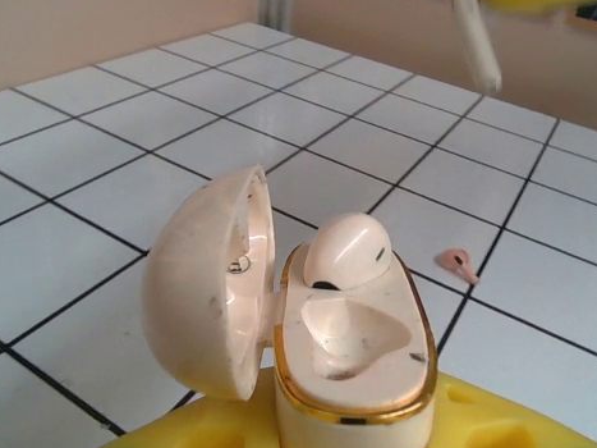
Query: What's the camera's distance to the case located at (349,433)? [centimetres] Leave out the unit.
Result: 6.0
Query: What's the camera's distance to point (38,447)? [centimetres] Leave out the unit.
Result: 24.3
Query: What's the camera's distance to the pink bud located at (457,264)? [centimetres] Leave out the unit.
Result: 36.2
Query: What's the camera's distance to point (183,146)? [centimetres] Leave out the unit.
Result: 47.8
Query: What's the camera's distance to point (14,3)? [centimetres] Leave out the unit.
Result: 51.5
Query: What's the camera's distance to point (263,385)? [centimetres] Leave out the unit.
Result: 7.8
